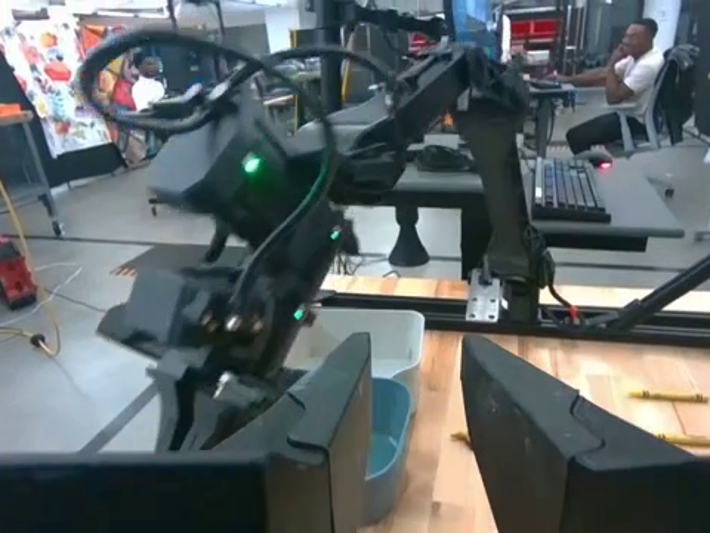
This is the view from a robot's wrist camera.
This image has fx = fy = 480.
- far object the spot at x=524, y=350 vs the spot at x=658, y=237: the spot at x=658, y=237
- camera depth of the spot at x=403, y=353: 68.6 cm
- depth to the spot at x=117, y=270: 333.5 cm
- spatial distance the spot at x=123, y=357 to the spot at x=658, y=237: 229.4 cm
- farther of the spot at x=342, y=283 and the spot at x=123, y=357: the spot at x=123, y=357
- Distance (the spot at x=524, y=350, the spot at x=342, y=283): 37.6 cm
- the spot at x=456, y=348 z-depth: 71.7 cm
